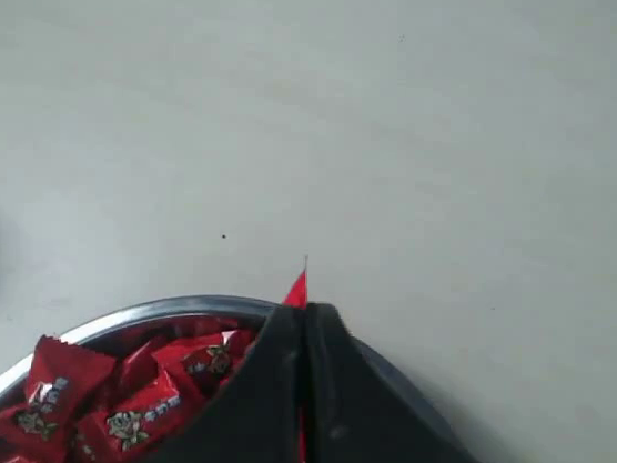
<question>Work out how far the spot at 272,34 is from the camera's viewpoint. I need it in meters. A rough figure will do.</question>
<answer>0.34 meters.</answer>
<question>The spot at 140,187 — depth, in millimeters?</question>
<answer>297 millimeters.</answer>
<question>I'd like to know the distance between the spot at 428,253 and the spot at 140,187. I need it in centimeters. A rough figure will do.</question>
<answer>16 centimeters.</answer>
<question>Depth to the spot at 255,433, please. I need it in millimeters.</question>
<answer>71 millimeters.</answer>
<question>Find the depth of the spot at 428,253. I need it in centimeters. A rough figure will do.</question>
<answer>27 centimeters.</answer>
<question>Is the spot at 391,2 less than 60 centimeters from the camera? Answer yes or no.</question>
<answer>Yes.</answer>
